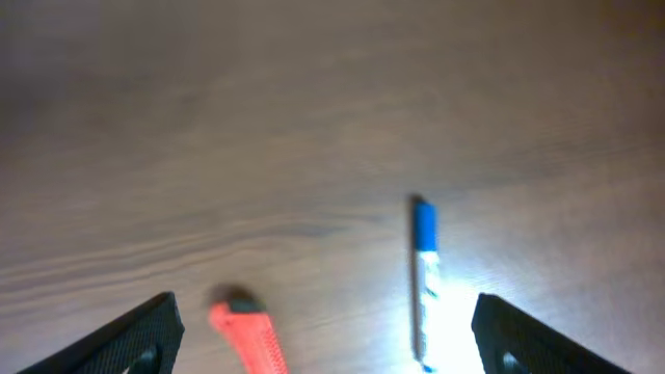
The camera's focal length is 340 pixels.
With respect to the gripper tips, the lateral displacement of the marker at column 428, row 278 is 8 centimeters right.
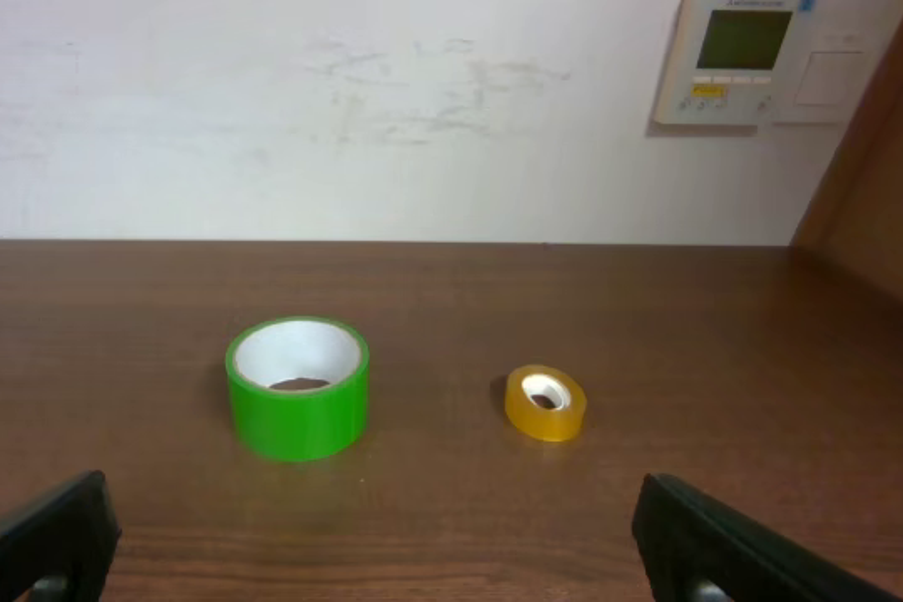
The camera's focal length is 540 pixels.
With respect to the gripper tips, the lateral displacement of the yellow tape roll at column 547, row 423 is 11 centimeters right.
